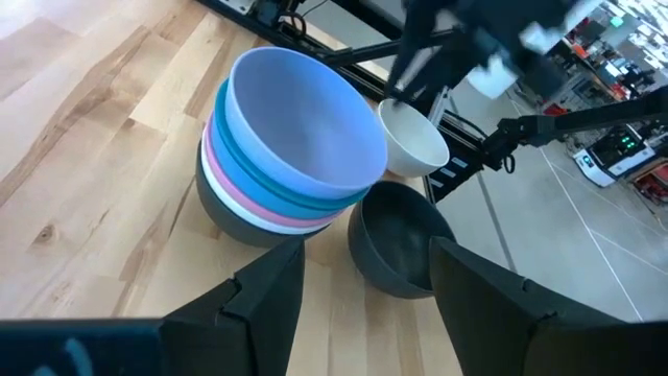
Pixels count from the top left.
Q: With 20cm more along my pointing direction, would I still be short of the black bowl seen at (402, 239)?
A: yes
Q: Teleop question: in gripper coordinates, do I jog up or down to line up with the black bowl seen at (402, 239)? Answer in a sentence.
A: Shift down.
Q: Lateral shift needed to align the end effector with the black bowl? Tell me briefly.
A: 7.4cm to the right or so.
